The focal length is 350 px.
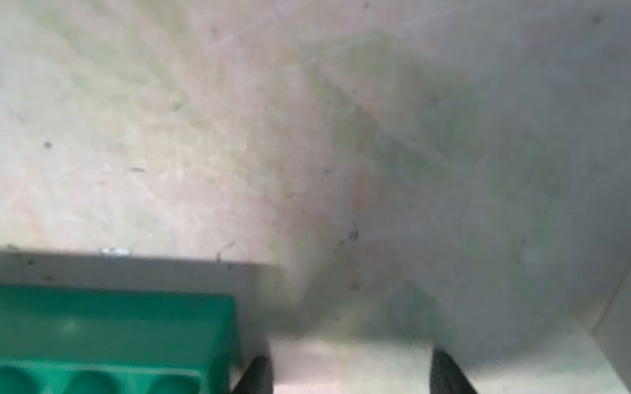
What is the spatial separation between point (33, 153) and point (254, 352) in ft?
0.218

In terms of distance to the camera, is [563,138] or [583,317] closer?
[563,138]

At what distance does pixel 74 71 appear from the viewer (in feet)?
0.210

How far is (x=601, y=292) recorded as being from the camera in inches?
3.10

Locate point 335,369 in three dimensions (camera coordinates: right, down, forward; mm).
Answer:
(6, 44, 99)

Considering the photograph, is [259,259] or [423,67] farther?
[259,259]

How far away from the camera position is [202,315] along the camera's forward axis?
83 mm

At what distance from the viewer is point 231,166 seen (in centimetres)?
7.1

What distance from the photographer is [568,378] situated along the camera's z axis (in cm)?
9.4

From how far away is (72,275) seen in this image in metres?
0.089

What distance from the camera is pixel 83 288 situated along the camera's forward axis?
0.090 meters

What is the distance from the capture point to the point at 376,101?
0.201 ft

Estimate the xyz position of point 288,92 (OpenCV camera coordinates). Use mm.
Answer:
(-5, -18, 62)

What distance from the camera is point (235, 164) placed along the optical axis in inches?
2.77

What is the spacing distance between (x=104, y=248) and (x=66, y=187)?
0.015m

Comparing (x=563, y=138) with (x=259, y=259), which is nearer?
(x=563, y=138)

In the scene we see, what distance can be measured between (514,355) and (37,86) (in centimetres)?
12.1

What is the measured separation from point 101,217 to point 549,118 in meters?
0.093

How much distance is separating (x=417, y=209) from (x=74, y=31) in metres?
0.070

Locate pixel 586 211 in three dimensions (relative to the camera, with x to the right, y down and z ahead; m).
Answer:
(0.056, 0.003, 0.069)

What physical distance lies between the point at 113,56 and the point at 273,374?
0.273 ft
